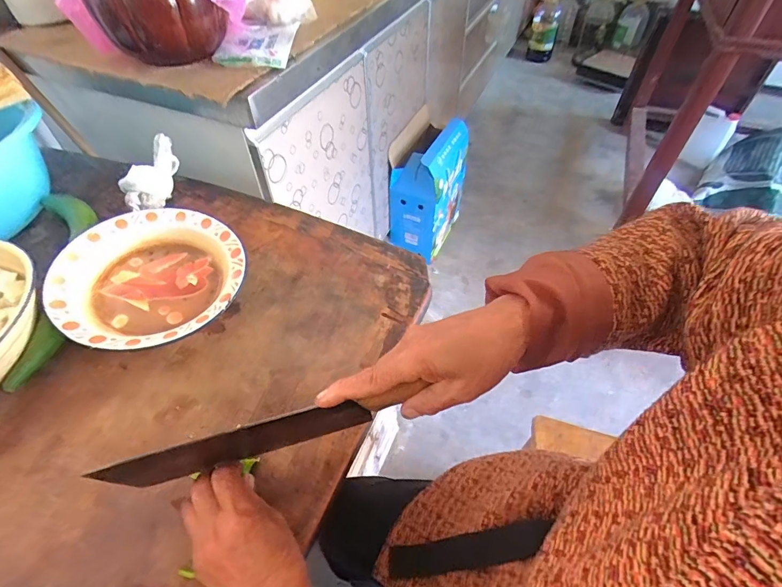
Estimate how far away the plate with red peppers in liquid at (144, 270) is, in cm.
50.7
